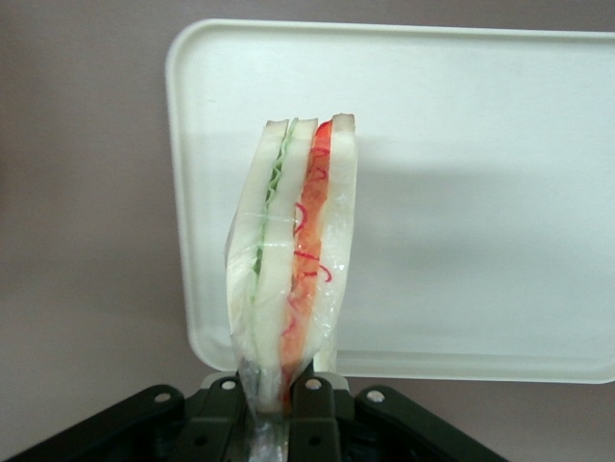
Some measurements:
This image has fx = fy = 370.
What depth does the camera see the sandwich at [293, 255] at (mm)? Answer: Approximately 140 millimeters
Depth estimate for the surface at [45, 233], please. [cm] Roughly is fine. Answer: Approximately 29 centimeters
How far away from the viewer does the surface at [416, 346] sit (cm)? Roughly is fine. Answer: Approximately 32 centimeters
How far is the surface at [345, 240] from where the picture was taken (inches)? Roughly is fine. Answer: Approximately 6 inches
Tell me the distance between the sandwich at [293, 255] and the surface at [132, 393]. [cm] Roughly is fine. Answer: Approximately 29 centimeters
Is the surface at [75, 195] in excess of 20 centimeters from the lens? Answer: Yep
